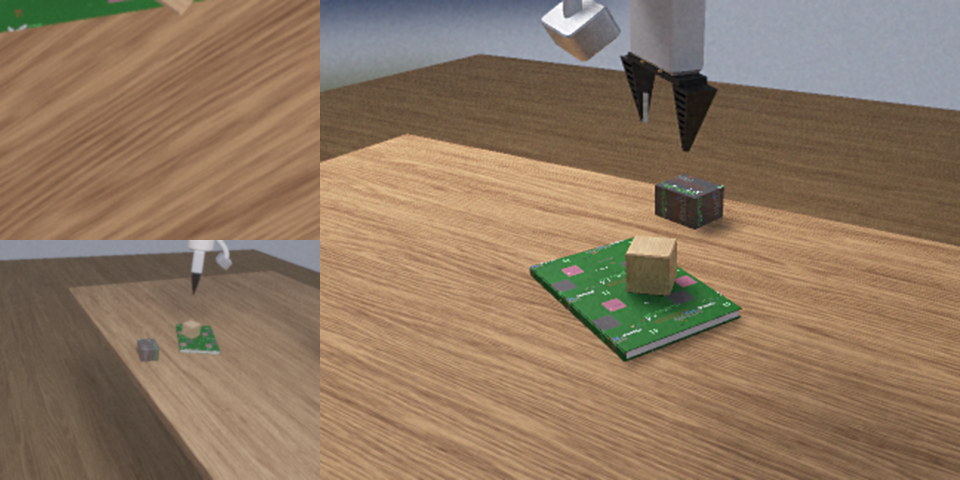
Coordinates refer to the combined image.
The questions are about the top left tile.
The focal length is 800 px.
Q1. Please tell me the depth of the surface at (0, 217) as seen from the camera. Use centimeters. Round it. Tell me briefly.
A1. Along the camera's viewing axis, the surface at (0, 217) is 29cm out.

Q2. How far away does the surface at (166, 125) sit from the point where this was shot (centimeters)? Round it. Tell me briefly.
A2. The distance between the lens and the surface at (166, 125) is 27cm.

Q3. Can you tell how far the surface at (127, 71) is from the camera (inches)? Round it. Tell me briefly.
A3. The surface at (127, 71) appears at a camera distance of 10in.

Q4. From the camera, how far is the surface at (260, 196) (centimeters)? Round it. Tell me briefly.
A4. Relative to the camera, the surface at (260, 196) sits at a depth of 29cm.

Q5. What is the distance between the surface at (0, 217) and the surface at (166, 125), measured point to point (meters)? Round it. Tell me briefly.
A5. Measured point to point, the surface at (0, 217) and the surface at (166, 125) are 0.07m apart.

